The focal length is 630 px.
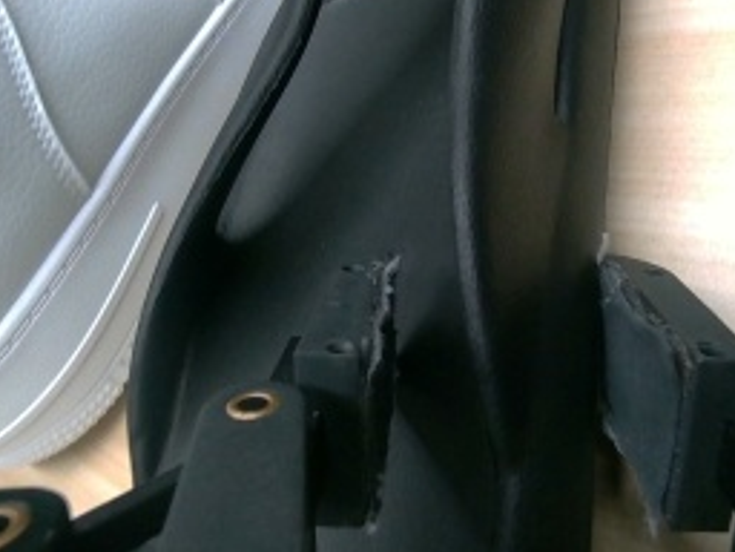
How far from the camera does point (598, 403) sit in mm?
87

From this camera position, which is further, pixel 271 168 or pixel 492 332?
pixel 271 168

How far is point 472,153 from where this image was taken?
79 millimetres

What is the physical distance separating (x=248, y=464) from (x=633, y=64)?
124 mm

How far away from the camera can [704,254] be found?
0.108 metres

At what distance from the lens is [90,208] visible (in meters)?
0.180

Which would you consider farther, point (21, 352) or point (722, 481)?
point (21, 352)

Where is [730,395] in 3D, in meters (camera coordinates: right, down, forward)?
(0.039, 0.013, 0.063)

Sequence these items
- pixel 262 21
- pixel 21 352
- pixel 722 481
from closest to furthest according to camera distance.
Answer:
1. pixel 722 481
2. pixel 21 352
3. pixel 262 21

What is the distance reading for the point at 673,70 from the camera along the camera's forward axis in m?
0.130

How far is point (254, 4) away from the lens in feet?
0.720

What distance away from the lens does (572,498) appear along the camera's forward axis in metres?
0.081

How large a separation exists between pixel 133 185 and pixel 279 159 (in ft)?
0.146

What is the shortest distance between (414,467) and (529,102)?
58 mm

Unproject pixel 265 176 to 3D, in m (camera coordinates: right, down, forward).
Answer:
(-0.028, -0.028, 0.179)

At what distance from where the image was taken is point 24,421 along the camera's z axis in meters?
0.174

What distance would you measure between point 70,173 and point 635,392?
15.6 cm

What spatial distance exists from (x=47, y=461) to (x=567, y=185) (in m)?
0.181

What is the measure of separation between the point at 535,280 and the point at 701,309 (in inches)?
0.85

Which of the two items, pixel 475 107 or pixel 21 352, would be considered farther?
pixel 21 352

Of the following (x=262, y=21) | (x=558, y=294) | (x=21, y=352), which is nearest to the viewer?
(x=558, y=294)

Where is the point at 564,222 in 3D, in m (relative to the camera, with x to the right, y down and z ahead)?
(0.029, -0.008, 0.090)

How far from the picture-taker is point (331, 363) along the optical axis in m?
0.072
